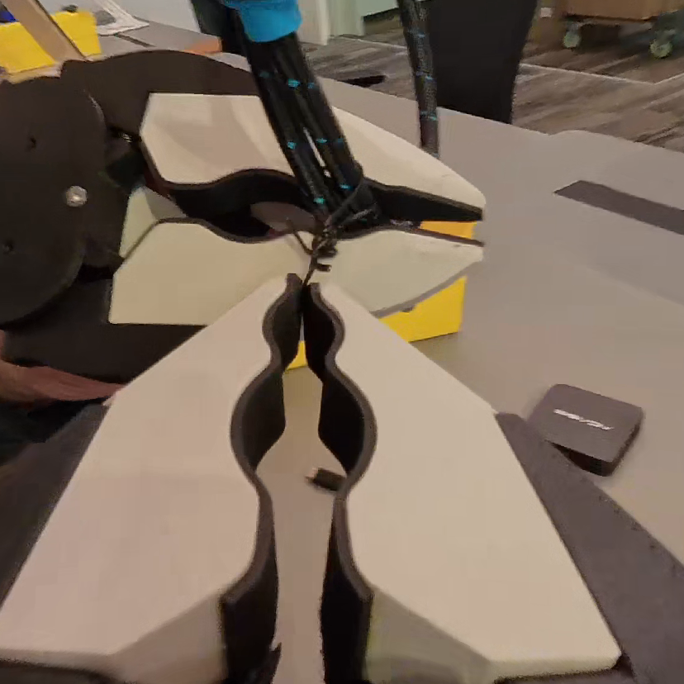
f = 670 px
**Question:** What depth would a depth sensor at the camera report for point (416, 206)?
**Answer:** 0.163 m

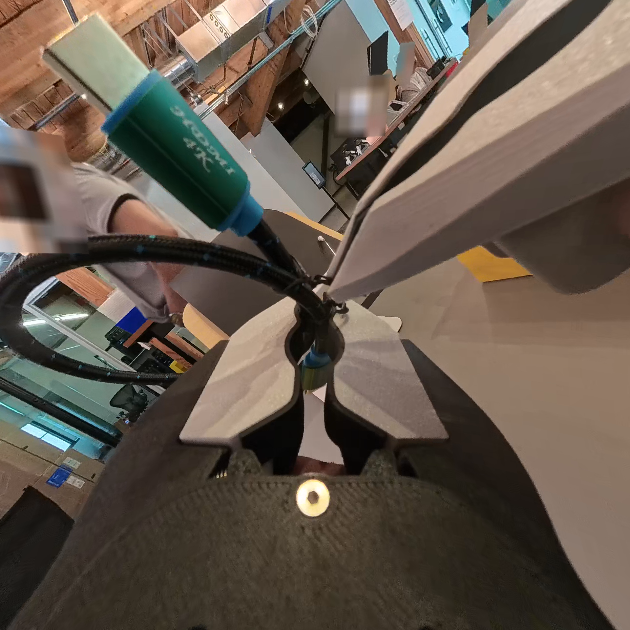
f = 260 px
**Question:** What depth would a depth sensor at the camera report for point (325, 269)?
**Answer:** 0.510 m

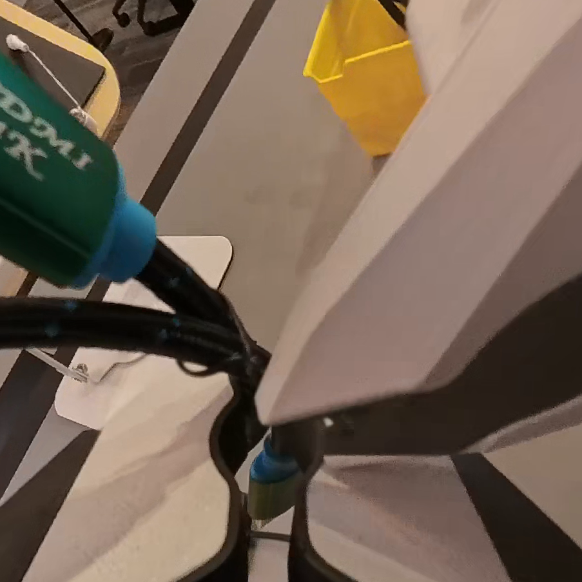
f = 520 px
**Question:** What depth would a depth sensor at the camera report for point (2, 311)?
**Answer:** 0.061 m

